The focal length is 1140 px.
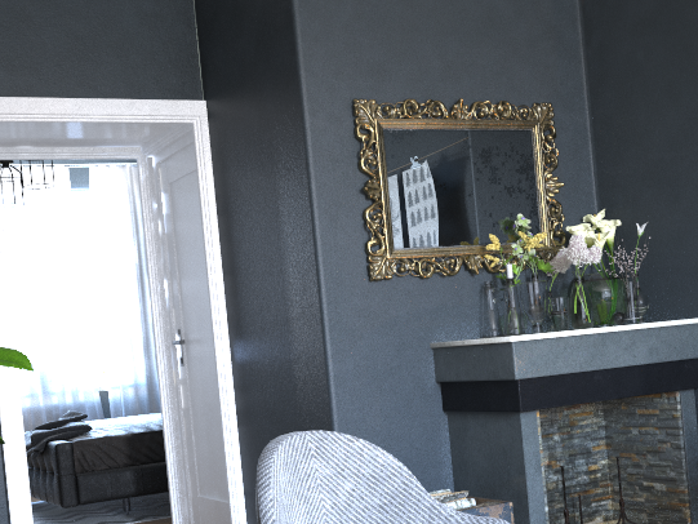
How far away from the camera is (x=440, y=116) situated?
5.13m

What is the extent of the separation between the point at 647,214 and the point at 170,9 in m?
2.54

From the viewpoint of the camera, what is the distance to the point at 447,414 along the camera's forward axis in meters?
4.98

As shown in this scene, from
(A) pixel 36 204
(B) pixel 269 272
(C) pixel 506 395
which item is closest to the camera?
(C) pixel 506 395

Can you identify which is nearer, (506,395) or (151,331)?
(506,395)

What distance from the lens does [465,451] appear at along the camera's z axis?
4868 mm

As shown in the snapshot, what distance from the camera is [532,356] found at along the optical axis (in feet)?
14.7

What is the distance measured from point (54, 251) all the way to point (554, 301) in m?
5.97

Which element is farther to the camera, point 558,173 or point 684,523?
point 558,173

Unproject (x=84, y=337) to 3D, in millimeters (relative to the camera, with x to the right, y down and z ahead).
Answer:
(-2300, 660, 9983)

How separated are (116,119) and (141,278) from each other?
4763 millimetres

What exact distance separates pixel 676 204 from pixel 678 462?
1.12m

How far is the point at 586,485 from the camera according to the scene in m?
5.23

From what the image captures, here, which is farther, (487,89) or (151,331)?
(151,331)

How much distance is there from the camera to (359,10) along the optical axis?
5.00m

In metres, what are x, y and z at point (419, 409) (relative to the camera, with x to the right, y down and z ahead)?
(0.31, 0.64, 4.93)

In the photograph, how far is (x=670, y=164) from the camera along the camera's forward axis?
504 centimetres

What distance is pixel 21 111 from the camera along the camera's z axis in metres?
5.40

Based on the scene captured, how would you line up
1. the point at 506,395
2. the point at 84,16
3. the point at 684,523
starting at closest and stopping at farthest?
1. the point at 506,395
2. the point at 684,523
3. the point at 84,16

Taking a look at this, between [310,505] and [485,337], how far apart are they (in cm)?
265

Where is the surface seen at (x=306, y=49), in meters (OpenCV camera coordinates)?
(-0.18, -0.88, 4.86)

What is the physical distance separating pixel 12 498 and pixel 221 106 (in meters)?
2.10

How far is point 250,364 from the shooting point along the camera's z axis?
5493 mm
